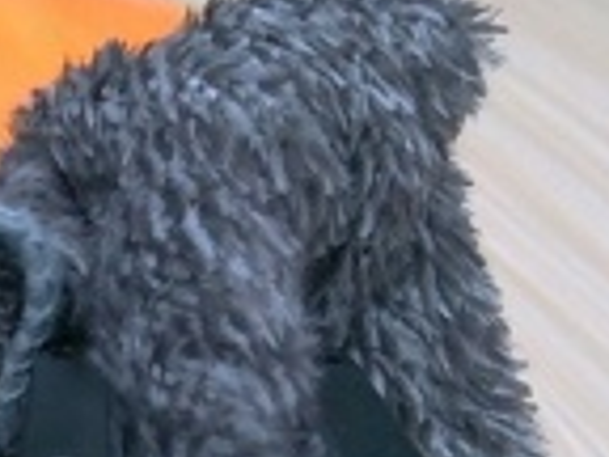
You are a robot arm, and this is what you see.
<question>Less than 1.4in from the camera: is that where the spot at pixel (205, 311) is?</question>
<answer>no</answer>
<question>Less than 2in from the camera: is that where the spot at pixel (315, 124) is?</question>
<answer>no</answer>
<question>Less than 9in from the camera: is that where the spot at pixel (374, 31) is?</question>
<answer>yes</answer>
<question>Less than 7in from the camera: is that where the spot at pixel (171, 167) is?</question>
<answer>yes</answer>
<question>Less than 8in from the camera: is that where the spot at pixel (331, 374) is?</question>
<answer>yes</answer>
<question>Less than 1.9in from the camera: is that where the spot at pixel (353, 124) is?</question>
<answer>no</answer>
